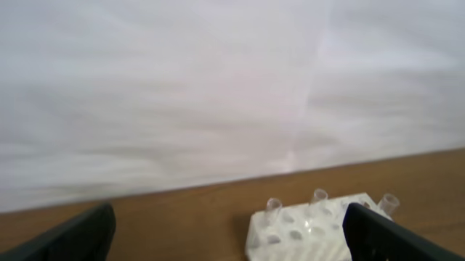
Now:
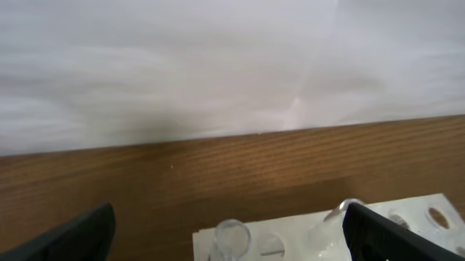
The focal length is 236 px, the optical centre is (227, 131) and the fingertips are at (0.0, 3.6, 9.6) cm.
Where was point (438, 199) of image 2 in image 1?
[364, 195]
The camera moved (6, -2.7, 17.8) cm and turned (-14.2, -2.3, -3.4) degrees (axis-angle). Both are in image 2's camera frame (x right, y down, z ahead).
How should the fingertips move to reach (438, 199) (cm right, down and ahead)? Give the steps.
In image 1: (364, 195)
Lens distortion: small
With the camera's turn undone = (364, 195) rotated by (14.2, 2.3, 3.4) degrees = (369, 144)
Disparity in x = 369 - 438 = -69 px
Pixels from centre = 369 - 227 = 142 px
Depth = (focal length × move right - pixels from centre × move ahead) / disparity = (236 × 6 - 142 × 17.8) / (-69) = (1416 - 2527.6) / (-69) = -1111.6 / (-69) = 16.1 cm
Right of the camera ≈ 14.6 cm
Down from the camera ≈ 4.7 cm
Offset = (right, down, depth) - fingertips = (14.6, 4.7, 16.1) - (0.0, 3.6, 9.6) = (14.6, 1.1, 6.5) cm
Between the fingers? no
